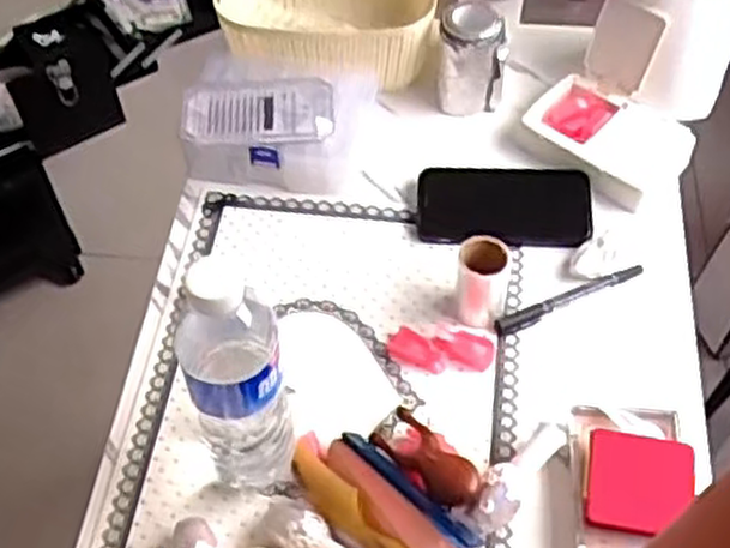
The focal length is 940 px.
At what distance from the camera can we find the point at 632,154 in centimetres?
83.0

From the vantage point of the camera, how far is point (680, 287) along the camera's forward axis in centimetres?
76.8

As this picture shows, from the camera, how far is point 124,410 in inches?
28.33

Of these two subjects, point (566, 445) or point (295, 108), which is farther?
point (295, 108)

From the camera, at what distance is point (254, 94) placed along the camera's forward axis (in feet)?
2.737

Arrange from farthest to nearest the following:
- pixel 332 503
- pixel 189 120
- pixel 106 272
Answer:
1. pixel 106 272
2. pixel 189 120
3. pixel 332 503

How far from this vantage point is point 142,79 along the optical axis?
4.891ft

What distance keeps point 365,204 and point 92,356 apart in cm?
106.6

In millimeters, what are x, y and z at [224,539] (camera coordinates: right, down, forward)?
(-98, 186, 658)

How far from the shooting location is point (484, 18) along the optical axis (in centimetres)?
85.2

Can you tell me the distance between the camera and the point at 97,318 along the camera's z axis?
1733mm

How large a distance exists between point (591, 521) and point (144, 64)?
110.3cm

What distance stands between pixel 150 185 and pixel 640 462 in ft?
3.765

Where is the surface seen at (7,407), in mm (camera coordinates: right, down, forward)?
(-661, 246, 1740)

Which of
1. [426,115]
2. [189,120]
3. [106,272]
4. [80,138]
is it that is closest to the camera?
[189,120]

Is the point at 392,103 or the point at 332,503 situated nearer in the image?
the point at 332,503

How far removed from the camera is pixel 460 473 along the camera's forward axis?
65.0 cm

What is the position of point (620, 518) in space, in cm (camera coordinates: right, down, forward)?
(17.1, 16.4, 62.7)

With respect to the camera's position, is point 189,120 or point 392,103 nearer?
point 189,120

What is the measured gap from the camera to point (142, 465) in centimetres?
69.2

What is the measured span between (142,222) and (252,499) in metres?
1.062

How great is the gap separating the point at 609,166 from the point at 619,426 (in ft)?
0.817

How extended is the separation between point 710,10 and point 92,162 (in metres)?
1.029
